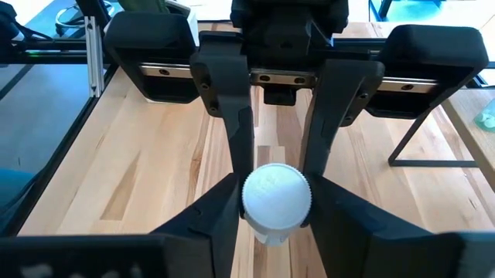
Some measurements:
Prompt: Please report the distance between the fingertips and the white cap.
Response: 0.7 cm

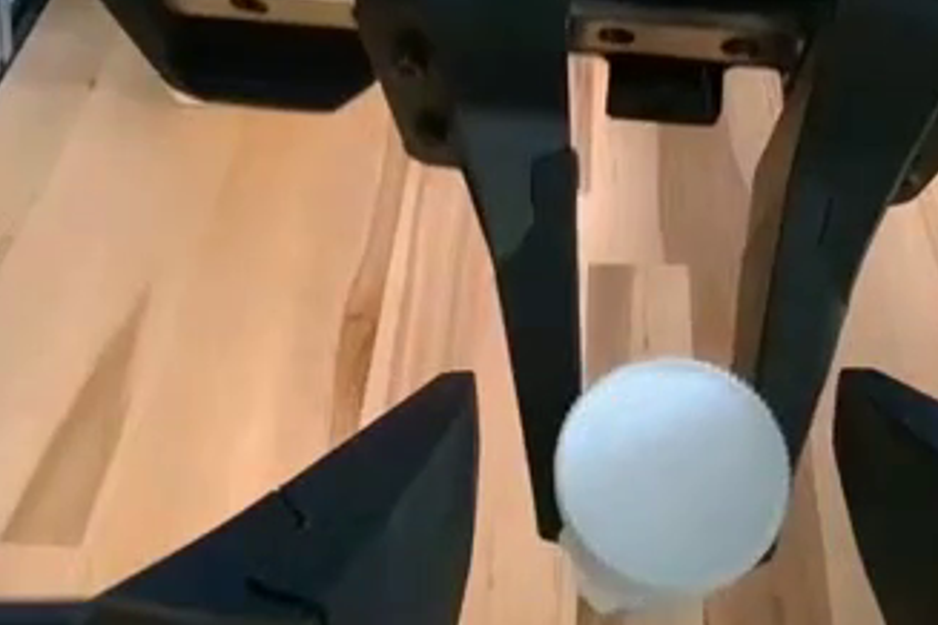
Prompt: Please report the distance between the fingertips and the white cap.
Response: 0.6 cm

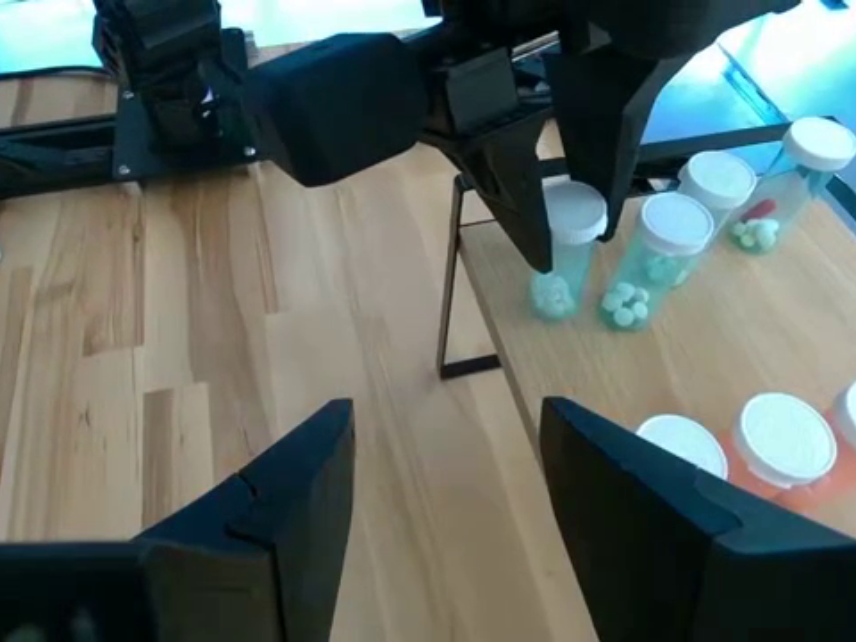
Prompt: Please report the distance between the fingertips and the white cap at (x=821, y=143).
A. 23.5 cm
B. 48.2 cm
C. 98.7 cm
D. 11.5 cm
Response: A.

